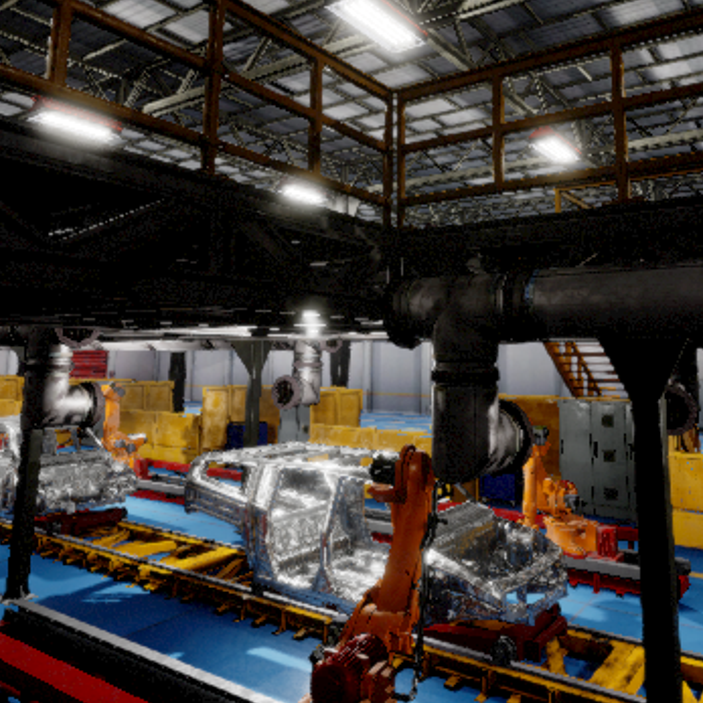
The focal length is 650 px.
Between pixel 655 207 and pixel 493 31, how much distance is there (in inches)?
336

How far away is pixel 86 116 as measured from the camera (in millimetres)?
13072

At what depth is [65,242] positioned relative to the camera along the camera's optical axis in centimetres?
333

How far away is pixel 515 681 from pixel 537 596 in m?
2.62

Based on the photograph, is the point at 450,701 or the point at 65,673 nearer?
the point at 65,673

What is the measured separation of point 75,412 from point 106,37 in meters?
7.82

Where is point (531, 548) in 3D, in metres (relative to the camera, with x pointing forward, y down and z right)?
(7.73, 2.19, 2.10)

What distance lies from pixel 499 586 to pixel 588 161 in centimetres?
1210

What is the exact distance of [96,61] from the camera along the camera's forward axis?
43.9 ft

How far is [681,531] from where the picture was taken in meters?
11.1

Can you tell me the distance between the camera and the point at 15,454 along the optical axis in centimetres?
1221

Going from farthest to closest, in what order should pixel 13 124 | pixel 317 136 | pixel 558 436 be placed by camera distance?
1. pixel 558 436
2. pixel 317 136
3. pixel 13 124

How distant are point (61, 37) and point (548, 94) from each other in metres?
13.0

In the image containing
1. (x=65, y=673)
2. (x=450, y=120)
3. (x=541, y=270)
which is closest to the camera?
(x=541, y=270)

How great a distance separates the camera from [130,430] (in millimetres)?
20961

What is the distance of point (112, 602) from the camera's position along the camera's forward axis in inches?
365

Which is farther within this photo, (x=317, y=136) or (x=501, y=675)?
(x=501, y=675)

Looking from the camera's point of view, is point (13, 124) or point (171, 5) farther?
point (171, 5)

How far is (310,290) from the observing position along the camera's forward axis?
4.68 m

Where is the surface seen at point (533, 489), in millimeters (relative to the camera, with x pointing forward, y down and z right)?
(8689, 1739, 2418)

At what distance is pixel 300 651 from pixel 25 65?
12856 mm

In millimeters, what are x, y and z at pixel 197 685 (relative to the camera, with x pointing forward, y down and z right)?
(6395, 2823, -1287)

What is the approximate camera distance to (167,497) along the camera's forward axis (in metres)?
15.0
